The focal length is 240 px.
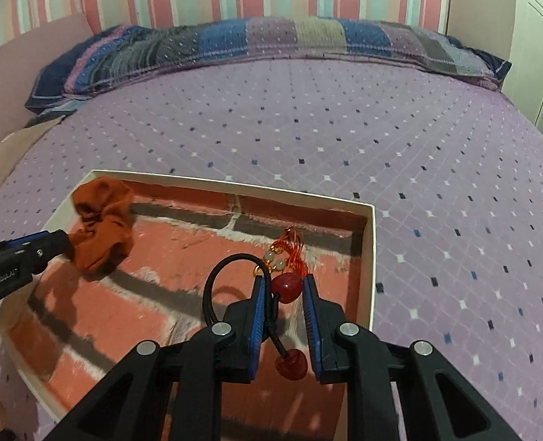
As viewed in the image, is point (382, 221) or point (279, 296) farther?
point (382, 221)

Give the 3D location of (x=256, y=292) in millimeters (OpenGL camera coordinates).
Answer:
(-6, -30, -99)

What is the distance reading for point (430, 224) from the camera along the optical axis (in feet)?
0.68

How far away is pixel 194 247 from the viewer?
0.21 m

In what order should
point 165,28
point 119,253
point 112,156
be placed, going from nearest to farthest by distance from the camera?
1. point 119,253
2. point 112,156
3. point 165,28

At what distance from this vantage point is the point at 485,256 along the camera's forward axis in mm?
176

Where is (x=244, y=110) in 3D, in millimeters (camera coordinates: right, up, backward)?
(-45, 183, -379)

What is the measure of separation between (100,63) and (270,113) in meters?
0.93

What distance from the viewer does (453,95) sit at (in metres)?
0.48

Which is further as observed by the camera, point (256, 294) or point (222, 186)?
point (222, 186)

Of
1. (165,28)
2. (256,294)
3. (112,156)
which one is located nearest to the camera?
(256,294)

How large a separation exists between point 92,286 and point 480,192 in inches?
17.97

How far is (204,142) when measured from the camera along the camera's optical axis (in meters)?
0.32

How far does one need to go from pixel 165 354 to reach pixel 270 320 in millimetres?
55

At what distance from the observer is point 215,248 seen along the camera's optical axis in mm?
204

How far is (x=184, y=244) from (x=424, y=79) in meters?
0.80

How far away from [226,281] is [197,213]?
0.08 m

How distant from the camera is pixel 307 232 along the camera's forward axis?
0.685ft

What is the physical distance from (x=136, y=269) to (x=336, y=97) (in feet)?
1.40

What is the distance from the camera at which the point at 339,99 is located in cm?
40.4

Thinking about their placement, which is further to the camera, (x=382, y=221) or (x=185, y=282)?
(x=382, y=221)

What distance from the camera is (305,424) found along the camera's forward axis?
11.0 cm

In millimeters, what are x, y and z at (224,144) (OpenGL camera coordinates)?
(-62, 100, -309)
